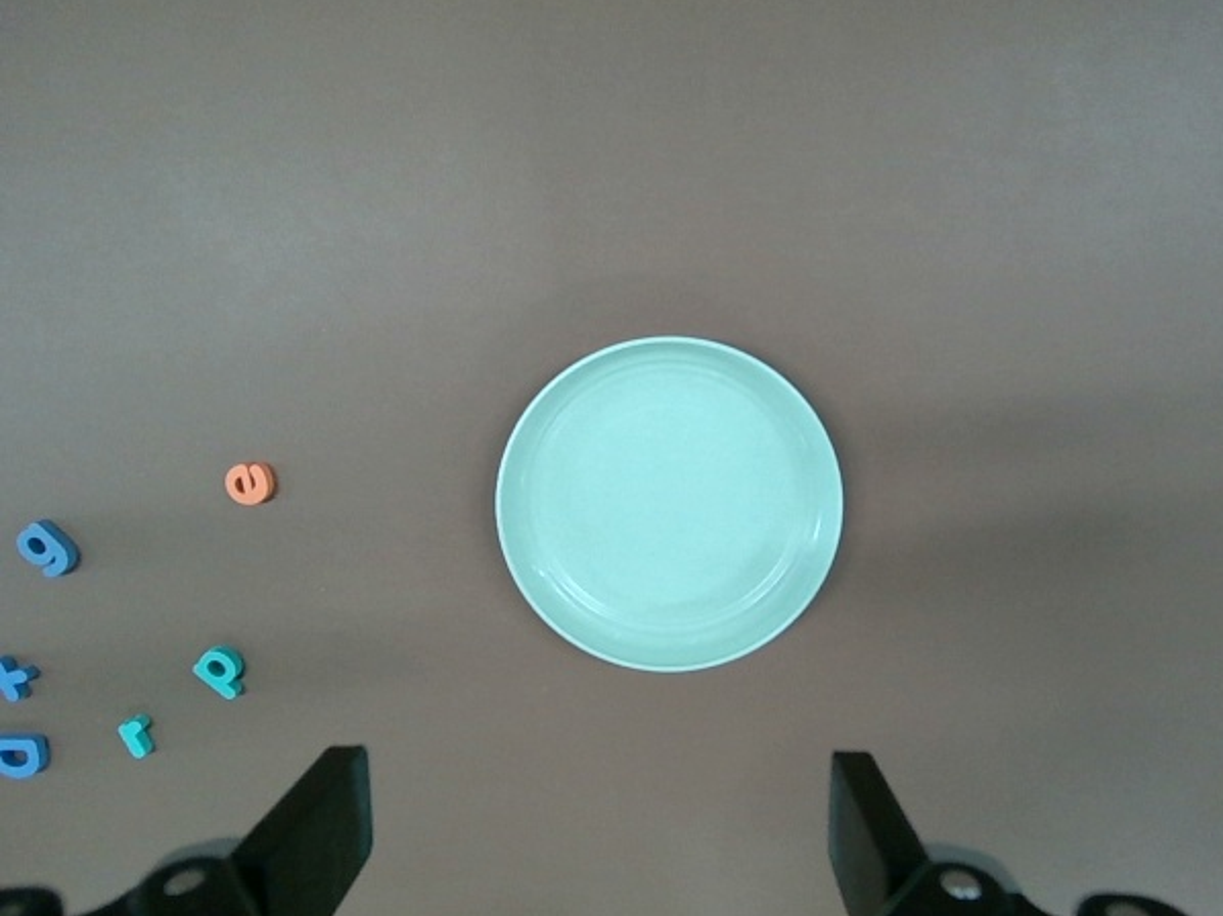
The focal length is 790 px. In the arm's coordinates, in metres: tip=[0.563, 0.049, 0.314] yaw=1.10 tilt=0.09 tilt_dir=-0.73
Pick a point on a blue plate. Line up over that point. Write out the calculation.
Blue plate: at (669, 483)
Spot straight below the gripper: (647, 477)
Error right in the picture ≈ 0.013 m
Error up in the picture ≈ -0.004 m
Picture right, in the arm's axes = (cos(yaw), sin(yaw)) = (cos(1.10), sin(1.10)) = (0.454, 0.891)
Picture up, in the arm's axes = (-sin(yaw), cos(yaw)) = (-0.891, 0.454)
Move = error right · picture right + error up · picture up = 0.013 · (0.454, 0.891) + (-0.004) · (-0.891, 0.454) = (0.009, 0.010) m
Target = tip + move = (0.563, 0.049) + (0.009, 0.010) = (0.572, 0.059) m
Distance to move = √(0.009² + 0.010²) = 0.013 m
Lined up to begin with (within 0.02 m)? 0.013 < 0.02, so yes
